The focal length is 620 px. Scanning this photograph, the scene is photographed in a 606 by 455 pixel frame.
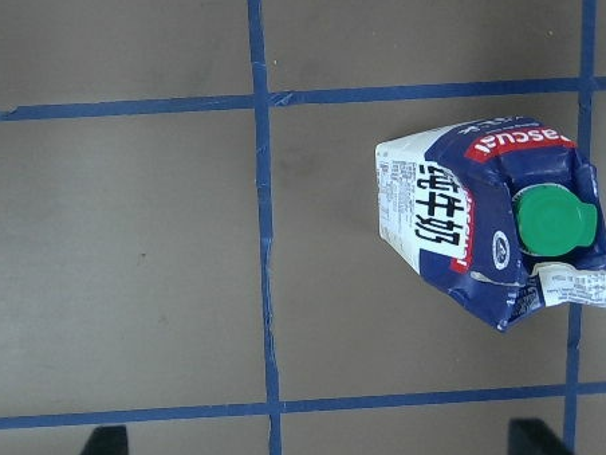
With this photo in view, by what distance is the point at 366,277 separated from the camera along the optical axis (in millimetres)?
484

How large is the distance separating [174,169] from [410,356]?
0.23m

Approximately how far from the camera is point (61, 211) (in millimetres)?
454

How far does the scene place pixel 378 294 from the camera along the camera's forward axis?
1.599ft

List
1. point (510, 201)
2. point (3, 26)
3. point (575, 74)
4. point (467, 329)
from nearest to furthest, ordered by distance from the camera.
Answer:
point (510, 201)
point (3, 26)
point (575, 74)
point (467, 329)

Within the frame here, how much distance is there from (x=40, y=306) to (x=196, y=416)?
0.15m

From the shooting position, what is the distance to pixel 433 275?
0.35 m

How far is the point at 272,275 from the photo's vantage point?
1.565 feet

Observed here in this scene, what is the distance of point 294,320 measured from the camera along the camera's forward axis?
486 mm

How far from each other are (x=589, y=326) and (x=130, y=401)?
14.44 inches

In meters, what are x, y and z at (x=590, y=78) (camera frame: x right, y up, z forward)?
(0.210, 0.109, 0.466)

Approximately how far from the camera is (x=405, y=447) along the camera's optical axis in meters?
0.52

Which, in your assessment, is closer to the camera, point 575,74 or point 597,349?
point 575,74

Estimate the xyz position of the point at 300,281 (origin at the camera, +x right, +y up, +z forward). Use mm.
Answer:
(-2, -41, 480)

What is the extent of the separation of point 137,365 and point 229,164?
17.4cm

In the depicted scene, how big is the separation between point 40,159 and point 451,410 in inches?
14.69

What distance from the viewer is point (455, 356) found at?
0.50 m

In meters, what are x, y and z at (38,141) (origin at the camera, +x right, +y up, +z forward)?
(-0.192, 0.062, 0.442)

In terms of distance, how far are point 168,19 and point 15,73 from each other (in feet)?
0.38

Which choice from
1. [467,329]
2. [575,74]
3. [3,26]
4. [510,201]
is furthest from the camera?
[467,329]

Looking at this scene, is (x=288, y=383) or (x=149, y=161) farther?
(x=288, y=383)

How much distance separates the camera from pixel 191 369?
48.8 centimetres

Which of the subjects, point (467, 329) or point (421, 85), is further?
point (467, 329)
